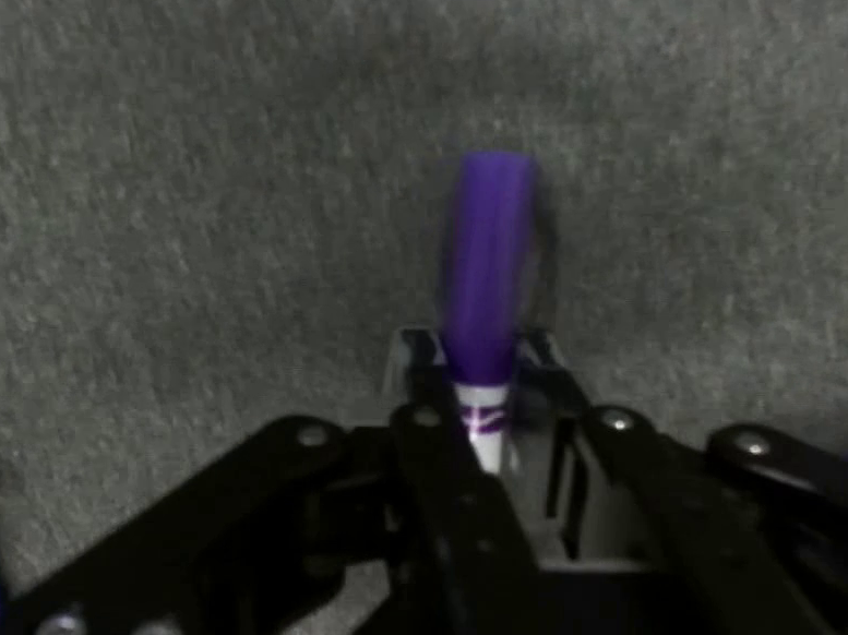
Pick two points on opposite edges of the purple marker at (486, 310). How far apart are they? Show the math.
Actual size: about 1.4 cm
Opposite edges: (445, 306), (516, 314)
Apparent size = sqrt((516 - 445)^2 + (314 - 306)^2) = 71 px
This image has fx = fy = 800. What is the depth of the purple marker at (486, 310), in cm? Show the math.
Depth = focal length * actual size / apparent size = 800 * 1.4 / 71 = 15.8 cm
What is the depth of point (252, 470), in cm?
11.0
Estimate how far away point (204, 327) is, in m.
0.171
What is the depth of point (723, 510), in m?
0.098
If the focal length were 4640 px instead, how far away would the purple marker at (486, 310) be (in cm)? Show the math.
Depth = focal length * actual size / apparent size = 4640 * 1.4 / 71 = 91.5 cm
